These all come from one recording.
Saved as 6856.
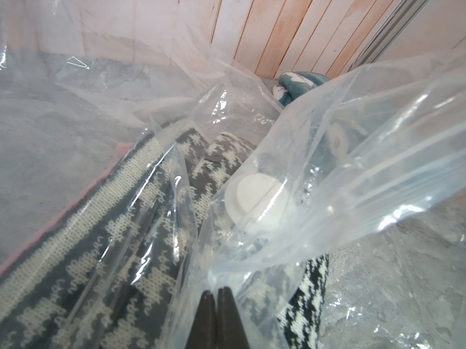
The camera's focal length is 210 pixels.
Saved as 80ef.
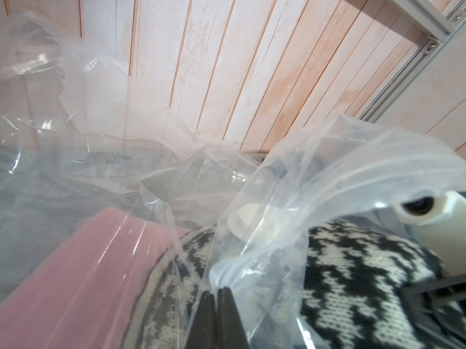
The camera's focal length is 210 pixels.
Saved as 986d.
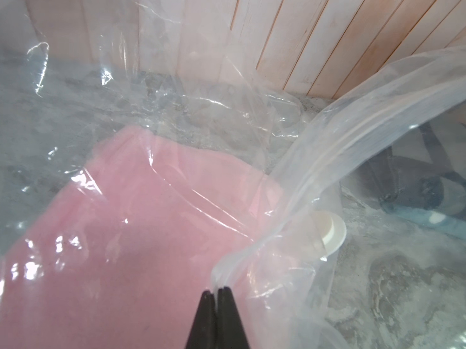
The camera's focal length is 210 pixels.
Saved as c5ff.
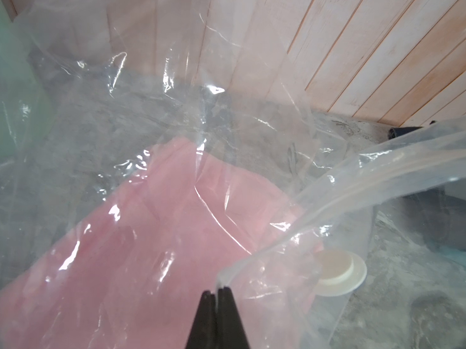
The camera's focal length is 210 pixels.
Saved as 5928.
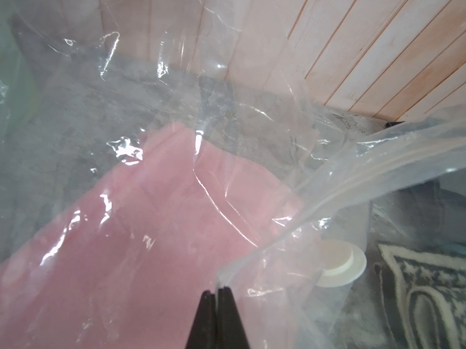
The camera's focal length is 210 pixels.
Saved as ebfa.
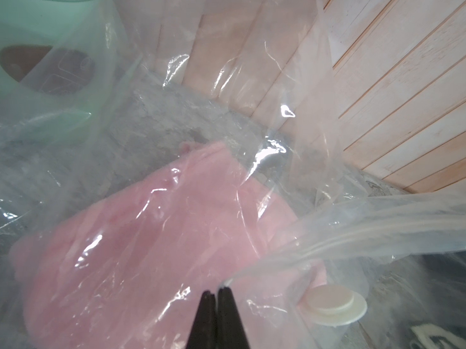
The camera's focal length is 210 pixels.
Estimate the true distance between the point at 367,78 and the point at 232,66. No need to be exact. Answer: approx. 0.21 m
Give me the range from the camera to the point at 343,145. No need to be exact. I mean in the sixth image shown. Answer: approx. 0.44 m
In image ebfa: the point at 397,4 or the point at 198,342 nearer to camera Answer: the point at 198,342
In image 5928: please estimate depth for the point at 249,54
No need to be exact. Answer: approx. 0.35 m
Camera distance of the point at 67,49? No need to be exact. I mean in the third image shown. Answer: approx. 0.29 m
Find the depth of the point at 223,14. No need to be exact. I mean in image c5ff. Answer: approx. 0.30 m
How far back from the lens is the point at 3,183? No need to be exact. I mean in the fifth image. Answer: approx. 0.18 m
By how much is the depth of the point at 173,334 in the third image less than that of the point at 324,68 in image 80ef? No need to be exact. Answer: 0.33 m
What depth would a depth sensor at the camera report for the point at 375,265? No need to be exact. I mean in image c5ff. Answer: approx. 0.28 m
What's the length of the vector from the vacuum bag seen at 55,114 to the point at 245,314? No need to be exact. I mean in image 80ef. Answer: approx. 0.38 m
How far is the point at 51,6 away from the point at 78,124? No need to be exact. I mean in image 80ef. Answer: approx. 0.15 m
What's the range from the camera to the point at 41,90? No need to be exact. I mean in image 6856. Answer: approx. 0.25 m
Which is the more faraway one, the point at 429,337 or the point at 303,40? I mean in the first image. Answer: the point at 303,40
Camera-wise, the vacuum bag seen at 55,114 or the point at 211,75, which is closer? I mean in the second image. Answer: the vacuum bag seen at 55,114
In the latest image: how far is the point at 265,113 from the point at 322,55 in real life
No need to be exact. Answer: approx. 0.11 m
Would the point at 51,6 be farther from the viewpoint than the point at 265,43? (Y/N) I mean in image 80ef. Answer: N
